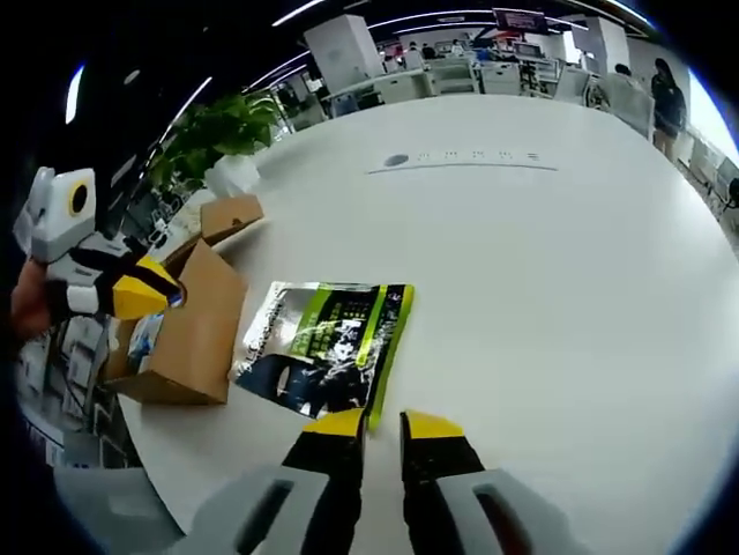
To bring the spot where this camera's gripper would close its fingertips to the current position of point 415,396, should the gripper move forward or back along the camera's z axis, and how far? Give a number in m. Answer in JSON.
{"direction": "forward", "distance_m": 0.019}

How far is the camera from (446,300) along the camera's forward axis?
18.0 cm

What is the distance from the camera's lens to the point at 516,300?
0.160m

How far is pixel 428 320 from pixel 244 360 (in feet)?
0.586

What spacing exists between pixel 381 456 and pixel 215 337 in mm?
191

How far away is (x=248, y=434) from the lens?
16.2 cm

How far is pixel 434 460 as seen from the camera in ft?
0.225

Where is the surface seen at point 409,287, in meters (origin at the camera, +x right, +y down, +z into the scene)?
(0.022, -0.009, 0.194)

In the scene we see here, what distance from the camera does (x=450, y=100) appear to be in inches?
21.77

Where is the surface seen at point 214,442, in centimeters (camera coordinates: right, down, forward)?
(-16.3, 14.0, 16.4)

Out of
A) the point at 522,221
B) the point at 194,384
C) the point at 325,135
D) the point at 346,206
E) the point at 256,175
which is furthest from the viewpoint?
the point at 325,135

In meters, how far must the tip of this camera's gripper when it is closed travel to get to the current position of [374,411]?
0.030

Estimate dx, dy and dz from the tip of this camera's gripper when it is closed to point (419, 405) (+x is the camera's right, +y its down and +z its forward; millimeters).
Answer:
(12, 12, 15)

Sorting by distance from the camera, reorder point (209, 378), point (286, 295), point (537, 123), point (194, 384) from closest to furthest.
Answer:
point (194, 384)
point (209, 378)
point (286, 295)
point (537, 123)

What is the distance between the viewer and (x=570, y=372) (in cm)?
11.8

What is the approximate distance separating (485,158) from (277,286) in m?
0.321

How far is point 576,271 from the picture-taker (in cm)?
15.3

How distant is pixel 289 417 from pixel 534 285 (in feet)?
0.703

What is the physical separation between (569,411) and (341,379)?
0.519 ft

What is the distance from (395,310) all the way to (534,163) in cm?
28.5

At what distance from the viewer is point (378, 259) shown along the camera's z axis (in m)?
0.226

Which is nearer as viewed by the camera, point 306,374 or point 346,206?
point 306,374

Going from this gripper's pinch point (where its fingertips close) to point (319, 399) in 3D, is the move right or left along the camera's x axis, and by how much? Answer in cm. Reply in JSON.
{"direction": "left", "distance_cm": 5.7}

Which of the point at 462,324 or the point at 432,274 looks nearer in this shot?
the point at 462,324

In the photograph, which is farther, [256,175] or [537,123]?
[256,175]

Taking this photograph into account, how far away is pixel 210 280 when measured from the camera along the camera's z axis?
210 mm

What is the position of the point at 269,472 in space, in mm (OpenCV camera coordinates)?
(-32, 50, 51)
